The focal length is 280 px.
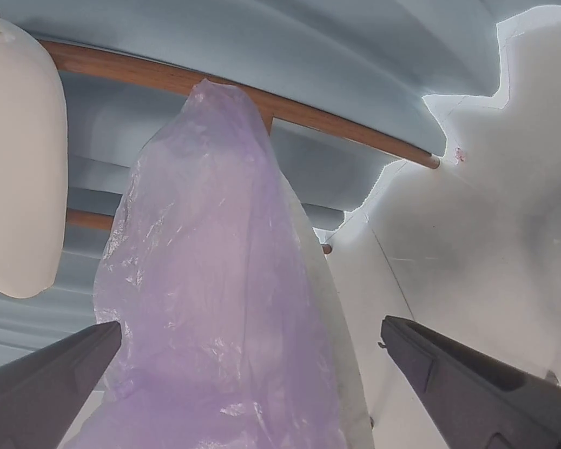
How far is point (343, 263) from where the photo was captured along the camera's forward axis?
69.0 centimetres

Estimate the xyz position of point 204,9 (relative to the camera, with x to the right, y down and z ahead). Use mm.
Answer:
(-81, -243, 253)

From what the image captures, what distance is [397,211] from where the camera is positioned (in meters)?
0.58

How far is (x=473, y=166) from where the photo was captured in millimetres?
446

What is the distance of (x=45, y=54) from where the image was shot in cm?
15.9

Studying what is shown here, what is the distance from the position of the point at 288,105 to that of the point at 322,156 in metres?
0.19

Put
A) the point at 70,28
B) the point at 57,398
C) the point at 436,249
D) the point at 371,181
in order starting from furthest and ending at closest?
the point at 371,181 > the point at 436,249 > the point at 70,28 > the point at 57,398

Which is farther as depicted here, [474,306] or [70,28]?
[474,306]

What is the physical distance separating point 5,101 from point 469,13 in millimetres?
585

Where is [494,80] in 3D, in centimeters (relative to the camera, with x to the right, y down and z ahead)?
(36.7, -22.4, 37.3)

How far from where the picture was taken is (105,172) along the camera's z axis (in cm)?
39.4

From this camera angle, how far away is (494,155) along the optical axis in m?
0.41

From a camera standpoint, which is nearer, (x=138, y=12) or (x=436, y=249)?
(x=138, y=12)

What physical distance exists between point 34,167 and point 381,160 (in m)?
0.59

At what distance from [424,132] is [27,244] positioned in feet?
2.22

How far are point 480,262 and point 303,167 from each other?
0.35 metres

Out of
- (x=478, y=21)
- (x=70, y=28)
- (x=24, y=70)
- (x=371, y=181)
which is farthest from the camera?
(x=371, y=181)

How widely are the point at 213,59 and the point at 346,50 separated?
0.24m

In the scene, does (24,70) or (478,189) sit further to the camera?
(478,189)

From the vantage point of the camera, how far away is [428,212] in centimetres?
51.9

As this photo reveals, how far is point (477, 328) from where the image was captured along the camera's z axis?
0.41 meters

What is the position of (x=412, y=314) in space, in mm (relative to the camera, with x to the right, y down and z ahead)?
(258, 178, 522)

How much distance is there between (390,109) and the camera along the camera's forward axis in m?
0.40
